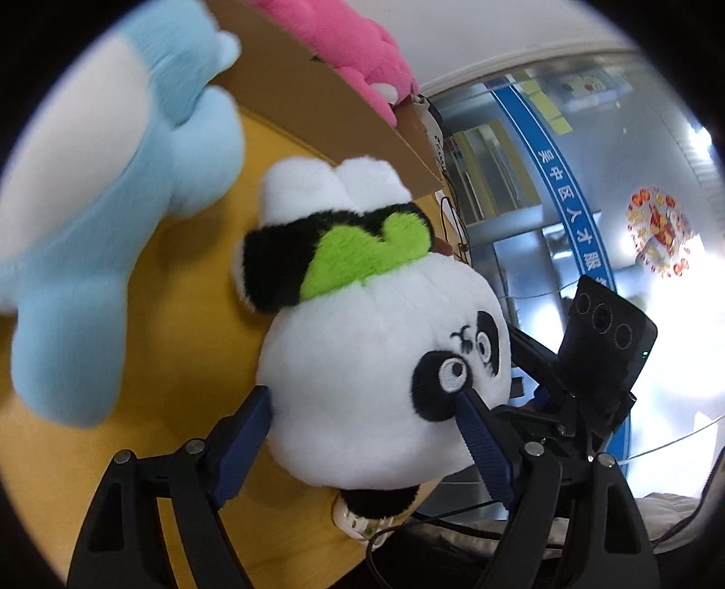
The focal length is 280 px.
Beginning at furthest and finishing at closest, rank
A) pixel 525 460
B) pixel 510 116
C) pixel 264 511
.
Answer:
pixel 510 116 → pixel 264 511 → pixel 525 460

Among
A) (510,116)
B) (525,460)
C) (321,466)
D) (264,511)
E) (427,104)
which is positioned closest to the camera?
(525,460)

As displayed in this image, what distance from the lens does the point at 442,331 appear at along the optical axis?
117 millimetres

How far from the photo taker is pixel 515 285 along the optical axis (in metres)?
0.76

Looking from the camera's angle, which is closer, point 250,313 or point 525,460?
point 525,460

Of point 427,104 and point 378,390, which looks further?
point 427,104

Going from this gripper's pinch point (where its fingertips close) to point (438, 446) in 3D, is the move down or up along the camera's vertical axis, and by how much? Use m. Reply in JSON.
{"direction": "down", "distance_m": 0.026}

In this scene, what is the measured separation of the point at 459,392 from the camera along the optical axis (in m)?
0.11

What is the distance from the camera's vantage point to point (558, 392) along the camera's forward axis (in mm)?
163

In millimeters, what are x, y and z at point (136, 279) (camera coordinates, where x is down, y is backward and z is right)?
(-16, -103, -112)

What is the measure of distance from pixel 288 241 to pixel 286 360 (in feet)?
0.17

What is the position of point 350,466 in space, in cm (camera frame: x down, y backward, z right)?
(6.5, -10.4, -0.6)

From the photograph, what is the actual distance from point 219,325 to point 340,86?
20.2 cm

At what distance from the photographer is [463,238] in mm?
779

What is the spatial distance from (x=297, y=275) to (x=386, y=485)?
10.4cm

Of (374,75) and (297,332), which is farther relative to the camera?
(374,75)

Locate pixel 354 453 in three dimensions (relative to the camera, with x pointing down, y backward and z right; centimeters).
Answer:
(5.8, -10.4, -0.4)

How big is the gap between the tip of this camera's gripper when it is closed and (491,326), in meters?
0.07

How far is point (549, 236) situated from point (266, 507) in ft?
2.99

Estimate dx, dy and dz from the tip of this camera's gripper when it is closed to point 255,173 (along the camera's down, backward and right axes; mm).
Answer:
(-138, -50, -81)

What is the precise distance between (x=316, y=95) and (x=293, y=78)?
0.03 m

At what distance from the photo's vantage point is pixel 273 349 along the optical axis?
0.12 metres

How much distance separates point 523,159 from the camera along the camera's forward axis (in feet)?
2.41

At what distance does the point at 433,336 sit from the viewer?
115 millimetres

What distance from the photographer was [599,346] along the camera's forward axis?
149mm

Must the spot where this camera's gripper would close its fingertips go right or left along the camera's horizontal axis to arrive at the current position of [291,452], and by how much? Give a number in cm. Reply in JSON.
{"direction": "left", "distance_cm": 3.2}

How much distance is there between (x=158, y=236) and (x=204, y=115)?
0.07m
